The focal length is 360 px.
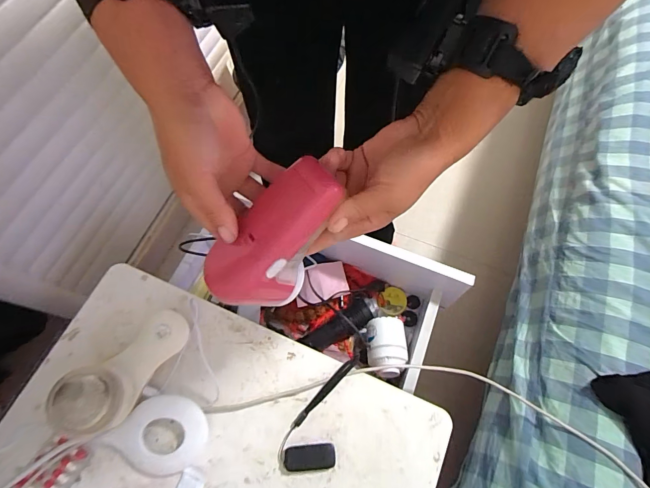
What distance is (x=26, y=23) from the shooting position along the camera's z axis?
0.51 metres

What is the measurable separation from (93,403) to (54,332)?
24.94 inches

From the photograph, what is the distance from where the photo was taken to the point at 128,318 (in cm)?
46.2

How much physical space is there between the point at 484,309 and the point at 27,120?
3.238 feet

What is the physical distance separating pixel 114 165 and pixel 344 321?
542mm

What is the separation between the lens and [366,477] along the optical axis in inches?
15.50

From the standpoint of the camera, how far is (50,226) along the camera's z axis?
0.65m

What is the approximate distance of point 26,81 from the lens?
0.53 metres

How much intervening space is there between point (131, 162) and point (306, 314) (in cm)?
48.9

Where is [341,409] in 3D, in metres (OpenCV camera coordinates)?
(0.019, 0.190, 0.418)

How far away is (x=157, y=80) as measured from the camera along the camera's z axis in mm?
241

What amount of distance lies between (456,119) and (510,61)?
1.95 inches

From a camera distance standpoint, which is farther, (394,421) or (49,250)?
(49,250)

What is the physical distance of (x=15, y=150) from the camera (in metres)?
0.55

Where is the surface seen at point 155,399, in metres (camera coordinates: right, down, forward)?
(-0.188, 0.173, 0.408)

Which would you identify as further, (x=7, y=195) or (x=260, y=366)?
(x=7, y=195)

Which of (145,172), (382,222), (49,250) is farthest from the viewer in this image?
(145,172)

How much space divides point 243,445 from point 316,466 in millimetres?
84

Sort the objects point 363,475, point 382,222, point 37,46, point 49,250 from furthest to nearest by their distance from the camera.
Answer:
point 49,250 > point 37,46 > point 363,475 > point 382,222

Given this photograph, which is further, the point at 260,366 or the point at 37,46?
the point at 37,46

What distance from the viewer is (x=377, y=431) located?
41.1 centimetres

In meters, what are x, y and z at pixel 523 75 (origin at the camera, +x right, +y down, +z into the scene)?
(0.139, -0.117, 0.251)

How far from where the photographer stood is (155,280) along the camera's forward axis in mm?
484
